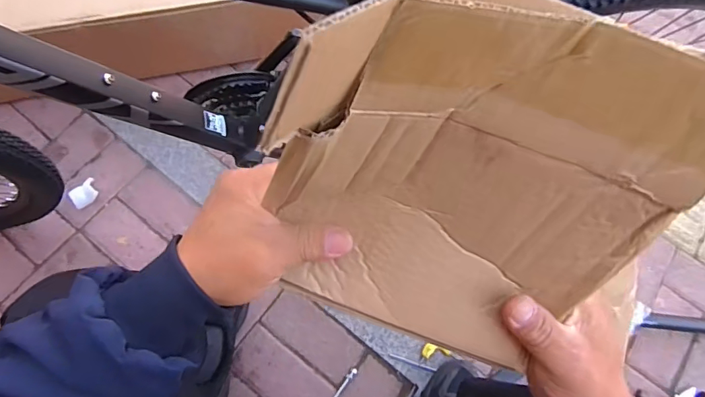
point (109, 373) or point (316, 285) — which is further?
point (316, 285)

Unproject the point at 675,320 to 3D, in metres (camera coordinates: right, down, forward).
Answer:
(0.638, 0.242, 1.027)

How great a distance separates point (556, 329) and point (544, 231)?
70 millimetres

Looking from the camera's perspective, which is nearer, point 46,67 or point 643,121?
point 643,121

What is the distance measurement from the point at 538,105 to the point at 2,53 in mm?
414

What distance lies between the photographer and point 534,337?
0.324m

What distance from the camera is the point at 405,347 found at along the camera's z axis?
3.105 ft

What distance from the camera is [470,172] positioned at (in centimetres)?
28.7

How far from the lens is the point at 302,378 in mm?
890

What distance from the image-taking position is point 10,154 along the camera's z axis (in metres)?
0.530

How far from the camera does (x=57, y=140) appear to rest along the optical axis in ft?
3.095

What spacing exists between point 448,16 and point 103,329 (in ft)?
0.856

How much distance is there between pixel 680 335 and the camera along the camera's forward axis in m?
1.040

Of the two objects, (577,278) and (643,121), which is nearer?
(643,121)

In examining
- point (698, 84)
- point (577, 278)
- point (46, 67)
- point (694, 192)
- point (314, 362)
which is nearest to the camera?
point (698, 84)

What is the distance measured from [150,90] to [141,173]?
0.502m

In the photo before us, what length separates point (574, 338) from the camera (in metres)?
0.330

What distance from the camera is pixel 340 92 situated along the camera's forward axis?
225 millimetres

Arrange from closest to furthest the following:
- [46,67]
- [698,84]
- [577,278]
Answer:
1. [698,84]
2. [577,278]
3. [46,67]

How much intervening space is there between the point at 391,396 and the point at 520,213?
2.313 feet

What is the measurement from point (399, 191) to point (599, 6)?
30.3 cm

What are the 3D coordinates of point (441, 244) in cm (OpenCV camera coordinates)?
(5.9, 3.0, 32.6)

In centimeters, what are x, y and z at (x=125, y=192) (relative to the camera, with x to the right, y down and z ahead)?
(-48.2, -1.2, 94.0)
